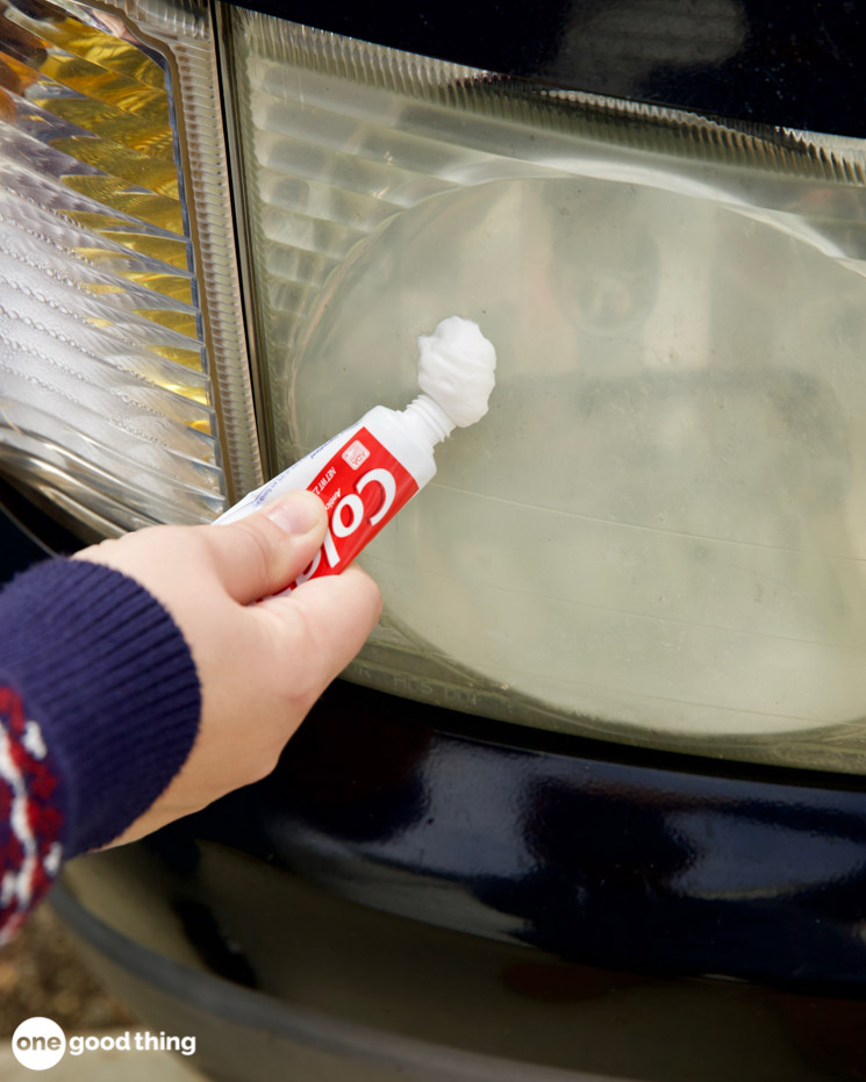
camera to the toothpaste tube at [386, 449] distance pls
0.452m
